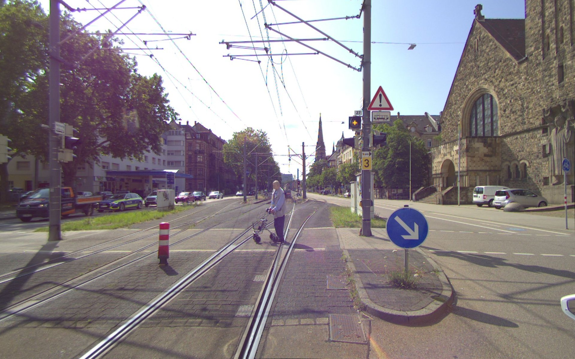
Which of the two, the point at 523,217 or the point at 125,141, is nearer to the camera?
the point at 523,217

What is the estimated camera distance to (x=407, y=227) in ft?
14.2

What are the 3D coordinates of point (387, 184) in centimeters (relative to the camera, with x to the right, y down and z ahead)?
(1532, 43, 4613)

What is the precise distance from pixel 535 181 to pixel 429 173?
18.8 m

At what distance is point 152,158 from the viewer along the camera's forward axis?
7484cm

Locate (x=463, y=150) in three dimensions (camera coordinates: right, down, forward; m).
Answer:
(18.26, -3.12, 31.04)

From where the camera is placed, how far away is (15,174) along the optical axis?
52235 mm

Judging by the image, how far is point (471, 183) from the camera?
3083 centimetres

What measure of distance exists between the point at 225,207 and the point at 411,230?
17.5 meters

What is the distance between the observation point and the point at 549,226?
11.8 meters

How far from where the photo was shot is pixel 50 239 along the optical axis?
847 cm

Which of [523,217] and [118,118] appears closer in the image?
[523,217]

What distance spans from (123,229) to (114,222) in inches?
59.6

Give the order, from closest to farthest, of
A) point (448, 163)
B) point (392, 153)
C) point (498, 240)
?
point (498, 240) → point (448, 163) → point (392, 153)

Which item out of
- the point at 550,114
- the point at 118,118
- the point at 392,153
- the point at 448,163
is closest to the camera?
the point at 550,114

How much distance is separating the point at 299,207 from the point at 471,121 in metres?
28.8

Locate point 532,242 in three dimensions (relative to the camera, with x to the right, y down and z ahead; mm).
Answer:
(6866, 1654, 8340)

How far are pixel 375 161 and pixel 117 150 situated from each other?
35.9 metres

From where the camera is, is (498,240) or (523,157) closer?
(498,240)

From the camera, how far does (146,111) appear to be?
117 feet

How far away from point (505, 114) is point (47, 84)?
3616 centimetres

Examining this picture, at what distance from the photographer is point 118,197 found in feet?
79.3

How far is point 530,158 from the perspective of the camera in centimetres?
2690
